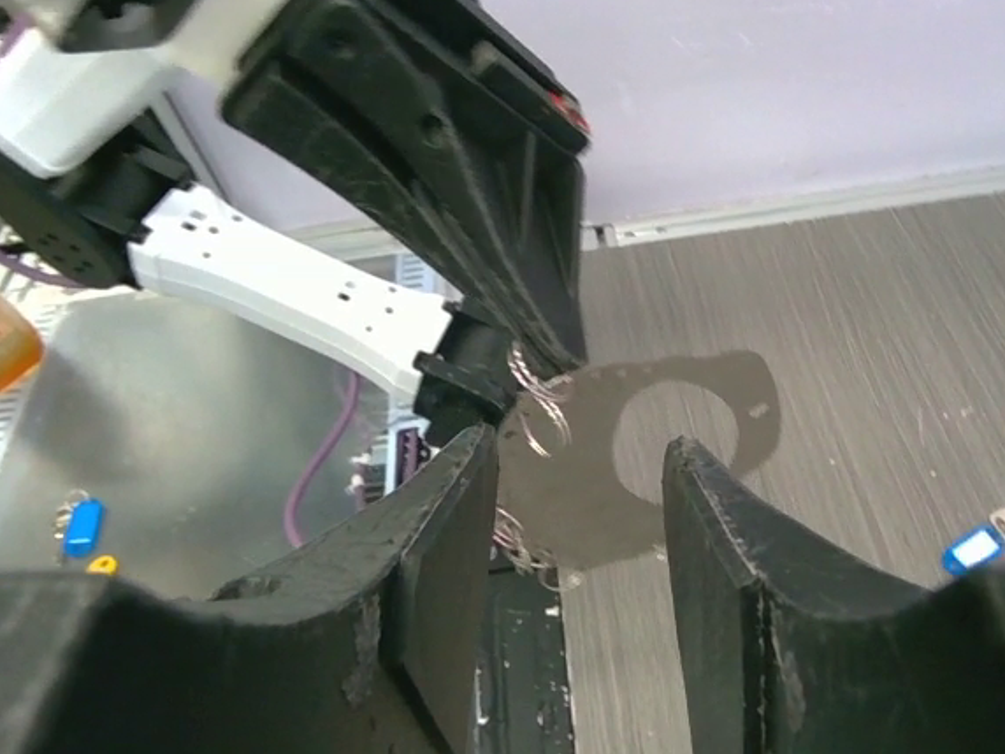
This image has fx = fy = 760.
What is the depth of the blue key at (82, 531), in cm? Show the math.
Physical span ≈ 4.6 cm
Edges: (74, 557), (93, 499)
Apparent span = sqrt((93 - 74)^2 + (557 - 499)^2) = 61 px
Distance = focal length * physical span / apparent span = 760 * 4.6 / 61 = 57.3 cm
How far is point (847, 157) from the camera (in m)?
0.807
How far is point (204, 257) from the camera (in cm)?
46.5
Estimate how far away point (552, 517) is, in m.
0.568
